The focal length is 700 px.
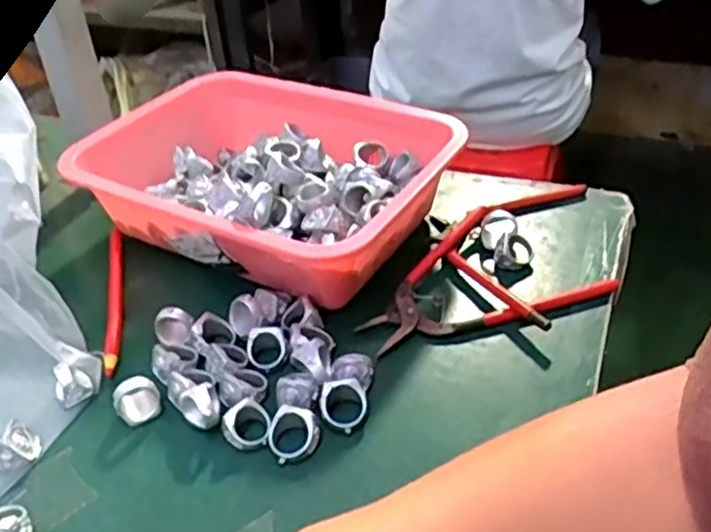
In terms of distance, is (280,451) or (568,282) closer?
(280,451)

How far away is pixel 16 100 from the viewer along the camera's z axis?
0.413 metres

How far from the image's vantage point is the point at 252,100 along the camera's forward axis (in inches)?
23.11

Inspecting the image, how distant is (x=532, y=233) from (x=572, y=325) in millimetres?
92

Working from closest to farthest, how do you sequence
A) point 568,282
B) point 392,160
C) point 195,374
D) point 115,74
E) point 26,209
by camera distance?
1. point 26,209
2. point 195,374
3. point 568,282
4. point 392,160
5. point 115,74

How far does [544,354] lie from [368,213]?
14.5 cm

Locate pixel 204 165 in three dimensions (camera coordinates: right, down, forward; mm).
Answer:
(-120, -80, 558)

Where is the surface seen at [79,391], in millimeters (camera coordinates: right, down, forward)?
(-164, 74, 416)

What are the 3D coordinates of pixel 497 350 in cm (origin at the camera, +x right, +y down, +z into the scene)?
(8.6, 5.1, 42.6)

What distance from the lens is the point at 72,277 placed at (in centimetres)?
66.9

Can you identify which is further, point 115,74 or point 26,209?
point 115,74

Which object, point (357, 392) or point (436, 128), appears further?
point (436, 128)

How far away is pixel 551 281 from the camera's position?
47.9 cm

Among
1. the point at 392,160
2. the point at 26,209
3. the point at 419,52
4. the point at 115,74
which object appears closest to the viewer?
the point at 26,209

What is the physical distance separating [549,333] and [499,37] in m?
0.591

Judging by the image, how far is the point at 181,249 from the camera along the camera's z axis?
50.3 centimetres

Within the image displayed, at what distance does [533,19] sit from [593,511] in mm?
779

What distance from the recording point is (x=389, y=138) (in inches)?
21.57

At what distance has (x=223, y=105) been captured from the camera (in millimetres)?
594

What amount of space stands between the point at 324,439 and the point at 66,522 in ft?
0.454

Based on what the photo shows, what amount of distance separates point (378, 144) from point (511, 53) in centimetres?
48.1

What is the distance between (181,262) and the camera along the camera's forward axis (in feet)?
1.714

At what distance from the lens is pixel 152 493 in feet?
1.214
